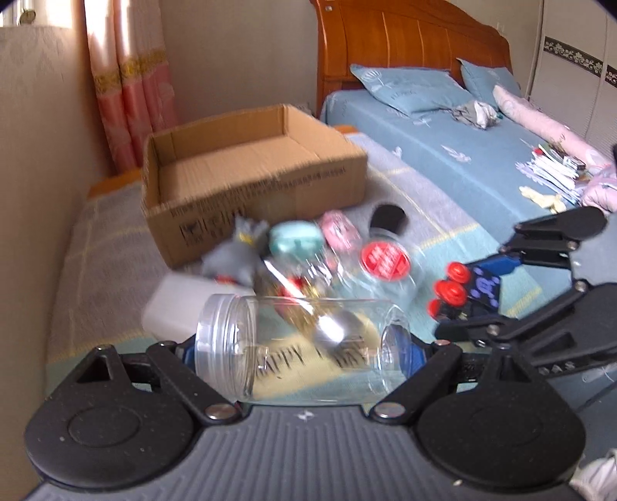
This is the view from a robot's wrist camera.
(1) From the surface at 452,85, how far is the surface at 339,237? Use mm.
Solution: 1499 mm
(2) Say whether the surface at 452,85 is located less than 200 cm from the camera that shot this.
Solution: yes
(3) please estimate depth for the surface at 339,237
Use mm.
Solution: 296 mm
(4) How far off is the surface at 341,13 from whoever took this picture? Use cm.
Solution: 97.8 cm
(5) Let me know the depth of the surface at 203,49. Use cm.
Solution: 98.1 cm
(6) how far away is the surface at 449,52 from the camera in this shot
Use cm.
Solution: 126.1 cm
